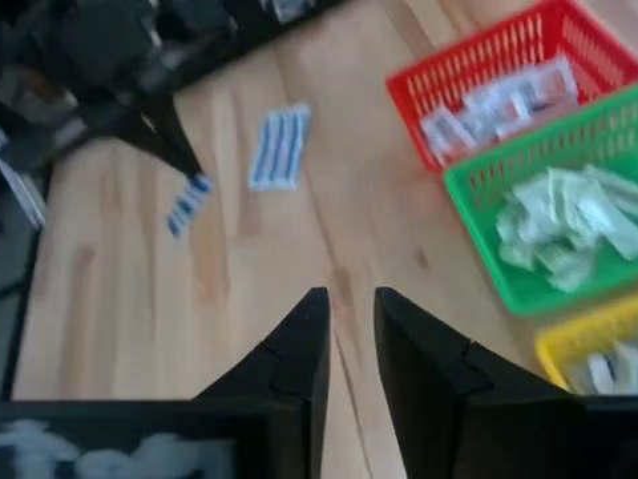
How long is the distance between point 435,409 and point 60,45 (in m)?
0.293

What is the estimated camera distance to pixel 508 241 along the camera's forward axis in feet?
0.997

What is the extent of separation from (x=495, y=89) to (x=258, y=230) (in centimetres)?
24.8

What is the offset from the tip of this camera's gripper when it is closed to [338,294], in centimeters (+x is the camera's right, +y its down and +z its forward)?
(0.5, 2.7, 24.7)

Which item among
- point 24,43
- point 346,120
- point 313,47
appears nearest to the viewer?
point 24,43

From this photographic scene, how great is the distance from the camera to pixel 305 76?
50.2cm

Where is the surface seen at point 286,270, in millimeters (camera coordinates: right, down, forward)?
(-29, 28, 388)

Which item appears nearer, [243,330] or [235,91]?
[243,330]

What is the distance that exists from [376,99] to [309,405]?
0.419 m

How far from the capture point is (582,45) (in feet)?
1.073

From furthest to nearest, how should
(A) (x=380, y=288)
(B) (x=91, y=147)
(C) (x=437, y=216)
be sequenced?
(B) (x=91, y=147)
(C) (x=437, y=216)
(A) (x=380, y=288)

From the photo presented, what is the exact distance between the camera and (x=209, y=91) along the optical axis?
57.0cm

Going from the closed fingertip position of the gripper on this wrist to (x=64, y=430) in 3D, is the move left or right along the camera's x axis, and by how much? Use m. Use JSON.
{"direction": "left", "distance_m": 0.031}

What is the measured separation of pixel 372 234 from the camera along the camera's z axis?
0.369 meters

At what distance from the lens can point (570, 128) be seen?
0.939 ft

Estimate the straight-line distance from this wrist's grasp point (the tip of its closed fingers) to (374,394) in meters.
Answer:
0.222

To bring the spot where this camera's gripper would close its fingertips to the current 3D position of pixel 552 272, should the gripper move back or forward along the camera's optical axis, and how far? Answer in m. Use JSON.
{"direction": "forward", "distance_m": 0.178}

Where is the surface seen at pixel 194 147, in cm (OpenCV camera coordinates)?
(-15.2, -11.3, 52.5)

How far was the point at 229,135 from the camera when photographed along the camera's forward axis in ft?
1.672

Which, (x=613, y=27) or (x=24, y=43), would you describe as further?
(x=613, y=27)

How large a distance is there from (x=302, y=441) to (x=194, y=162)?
12.28 inches

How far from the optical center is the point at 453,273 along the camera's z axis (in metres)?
0.325

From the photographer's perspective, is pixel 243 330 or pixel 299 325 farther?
pixel 243 330

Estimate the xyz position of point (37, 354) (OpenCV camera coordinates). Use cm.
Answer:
(-30.7, 12.6, 46.7)

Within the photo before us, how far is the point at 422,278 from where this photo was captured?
0.333 metres

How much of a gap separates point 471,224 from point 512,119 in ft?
0.418

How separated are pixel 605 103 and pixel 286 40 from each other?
395 mm
